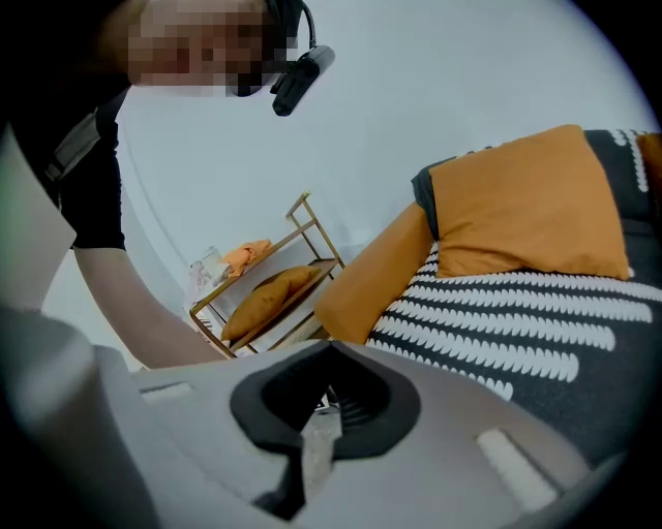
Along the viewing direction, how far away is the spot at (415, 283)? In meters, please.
0.446
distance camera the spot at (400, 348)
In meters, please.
0.303
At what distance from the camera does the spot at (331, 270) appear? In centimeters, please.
76.2
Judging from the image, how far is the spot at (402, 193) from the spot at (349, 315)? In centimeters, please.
61.9
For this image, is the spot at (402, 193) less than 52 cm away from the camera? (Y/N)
N.
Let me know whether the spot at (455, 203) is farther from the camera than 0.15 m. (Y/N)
Y.
